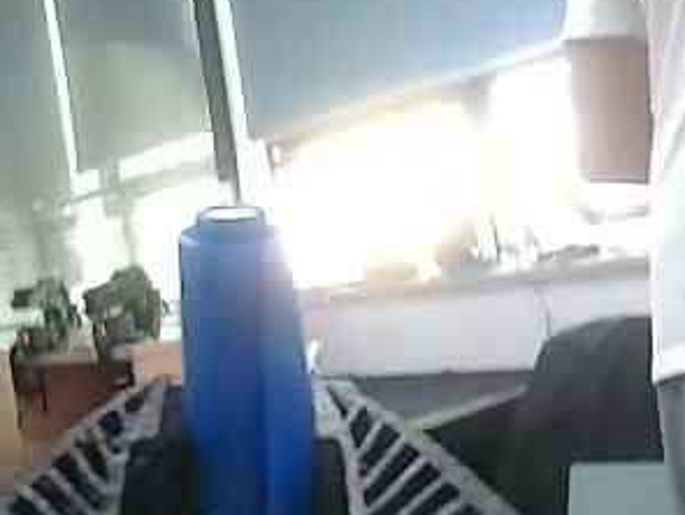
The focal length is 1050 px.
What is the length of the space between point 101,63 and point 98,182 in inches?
13.81

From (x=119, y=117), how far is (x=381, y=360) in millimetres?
1091

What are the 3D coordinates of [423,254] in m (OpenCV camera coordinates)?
(0.196, -0.008, 2.547)

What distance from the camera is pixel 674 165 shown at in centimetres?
72.2

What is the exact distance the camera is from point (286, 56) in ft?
9.372

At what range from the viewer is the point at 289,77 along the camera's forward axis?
285.2 cm

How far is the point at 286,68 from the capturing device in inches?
112.52

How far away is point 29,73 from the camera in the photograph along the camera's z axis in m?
2.912

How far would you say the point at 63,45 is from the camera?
9.785ft

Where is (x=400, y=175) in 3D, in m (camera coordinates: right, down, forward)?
(0.143, -0.203, 2.598)

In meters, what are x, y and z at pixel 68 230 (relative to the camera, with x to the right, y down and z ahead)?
(-0.756, -0.074, 2.897)

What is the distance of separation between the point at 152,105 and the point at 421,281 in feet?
3.541

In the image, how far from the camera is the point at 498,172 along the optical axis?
7.888ft

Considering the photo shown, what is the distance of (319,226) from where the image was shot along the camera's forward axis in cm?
278.6

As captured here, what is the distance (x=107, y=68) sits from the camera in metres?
3.046
